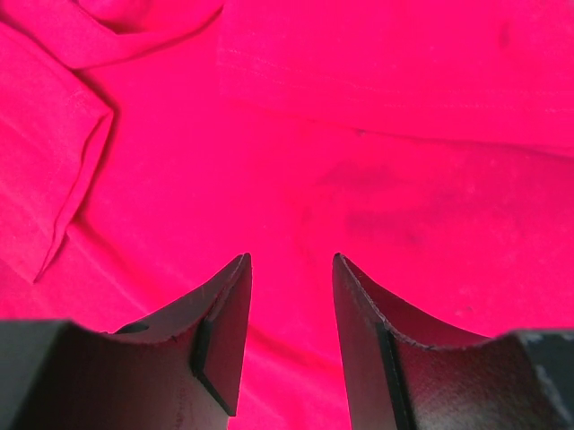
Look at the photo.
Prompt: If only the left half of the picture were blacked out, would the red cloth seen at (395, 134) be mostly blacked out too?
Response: No

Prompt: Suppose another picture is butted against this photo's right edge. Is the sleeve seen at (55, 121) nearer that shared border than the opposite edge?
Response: No

